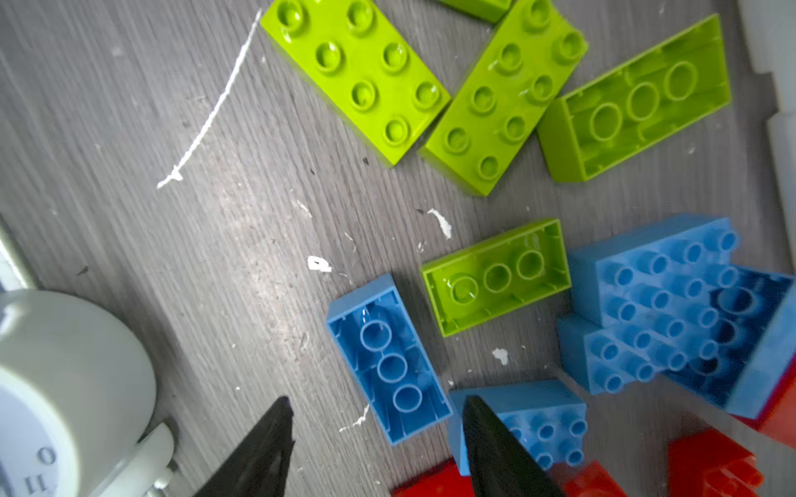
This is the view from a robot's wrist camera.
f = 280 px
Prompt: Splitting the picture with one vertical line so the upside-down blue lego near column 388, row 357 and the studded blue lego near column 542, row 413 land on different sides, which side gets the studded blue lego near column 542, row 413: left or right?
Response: right

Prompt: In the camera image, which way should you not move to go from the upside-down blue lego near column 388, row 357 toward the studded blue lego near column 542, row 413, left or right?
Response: left

